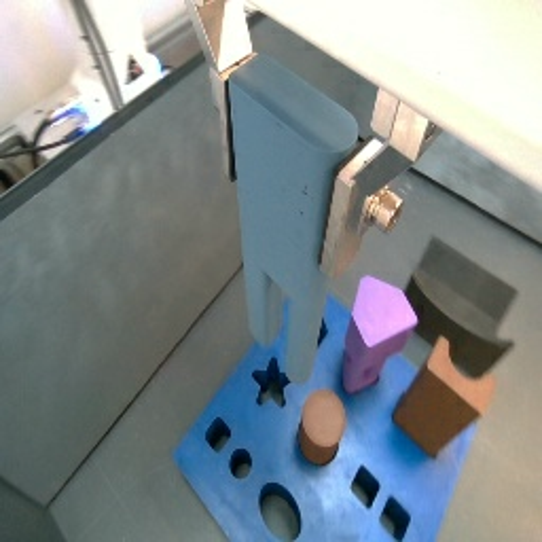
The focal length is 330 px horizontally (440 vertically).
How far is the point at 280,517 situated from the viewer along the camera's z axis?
35.3cm

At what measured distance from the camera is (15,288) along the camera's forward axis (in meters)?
0.35

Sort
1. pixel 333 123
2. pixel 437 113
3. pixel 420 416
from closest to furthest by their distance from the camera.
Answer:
pixel 437 113, pixel 333 123, pixel 420 416

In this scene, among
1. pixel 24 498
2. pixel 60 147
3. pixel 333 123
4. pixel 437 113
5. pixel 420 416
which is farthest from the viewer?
pixel 60 147

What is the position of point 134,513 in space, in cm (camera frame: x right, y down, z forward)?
(-14.3, 19.8, 36.0)

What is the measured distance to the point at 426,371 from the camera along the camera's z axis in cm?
27.4

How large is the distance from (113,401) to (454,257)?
47.7 cm

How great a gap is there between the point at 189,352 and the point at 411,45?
0.42m

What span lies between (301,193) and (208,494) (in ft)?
0.88

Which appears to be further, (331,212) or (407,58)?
(331,212)

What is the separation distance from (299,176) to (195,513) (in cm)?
33.0

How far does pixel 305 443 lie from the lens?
31.2cm

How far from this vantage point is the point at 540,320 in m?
0.46

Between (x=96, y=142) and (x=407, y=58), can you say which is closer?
(x=407, y=58)

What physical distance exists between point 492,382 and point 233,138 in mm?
253

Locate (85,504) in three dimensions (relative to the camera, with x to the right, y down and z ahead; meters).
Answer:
(-0.199, 0.194, 0.365)

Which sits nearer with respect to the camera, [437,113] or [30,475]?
[437,113]

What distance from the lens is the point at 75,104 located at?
613 millimetres

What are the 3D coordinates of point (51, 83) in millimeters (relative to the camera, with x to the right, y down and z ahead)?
(-486, -325, 749)

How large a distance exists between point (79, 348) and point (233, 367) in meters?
0.18

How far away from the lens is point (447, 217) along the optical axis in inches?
21.54

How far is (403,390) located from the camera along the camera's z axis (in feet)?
1.20

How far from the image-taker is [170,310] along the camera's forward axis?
0.44 m
